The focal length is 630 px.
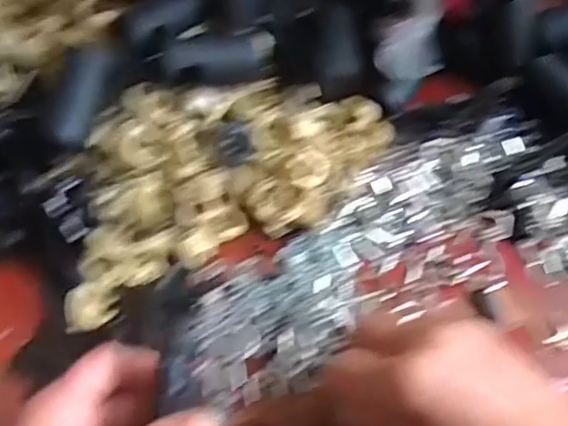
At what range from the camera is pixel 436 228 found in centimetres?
40.0

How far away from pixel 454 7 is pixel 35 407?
0.359 metres

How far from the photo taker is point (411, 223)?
40.3cm

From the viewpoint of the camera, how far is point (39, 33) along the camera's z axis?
45.0cm

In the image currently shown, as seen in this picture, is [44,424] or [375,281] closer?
[44,424]

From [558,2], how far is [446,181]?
0.217 m

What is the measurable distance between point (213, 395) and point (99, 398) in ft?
0.325

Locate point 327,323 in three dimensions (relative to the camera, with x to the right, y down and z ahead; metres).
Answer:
(0.025, 0.064, 0.362)

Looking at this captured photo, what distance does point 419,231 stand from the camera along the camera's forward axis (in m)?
0.399

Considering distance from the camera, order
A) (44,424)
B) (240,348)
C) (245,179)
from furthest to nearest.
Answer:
1. (245,179)
2. (240,348)
3. (44,424)

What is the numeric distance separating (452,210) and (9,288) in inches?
11.12

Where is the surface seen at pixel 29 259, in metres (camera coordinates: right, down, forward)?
(-0.156, 0.028, 0.381)

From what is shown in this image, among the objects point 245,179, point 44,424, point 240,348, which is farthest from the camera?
point 245,179

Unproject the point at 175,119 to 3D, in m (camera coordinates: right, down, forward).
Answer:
(-0.068, -0.058, 0.389)

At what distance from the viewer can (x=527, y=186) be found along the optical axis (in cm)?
40.5

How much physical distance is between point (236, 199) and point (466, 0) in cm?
20.8

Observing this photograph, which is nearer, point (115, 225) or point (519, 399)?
point (519, 399)

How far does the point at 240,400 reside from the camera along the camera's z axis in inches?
13.51

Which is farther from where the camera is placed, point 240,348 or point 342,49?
point 342,49

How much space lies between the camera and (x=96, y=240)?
0.360 m

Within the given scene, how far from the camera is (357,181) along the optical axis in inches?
16.08

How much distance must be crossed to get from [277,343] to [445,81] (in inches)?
8.89

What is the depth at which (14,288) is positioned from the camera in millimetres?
379
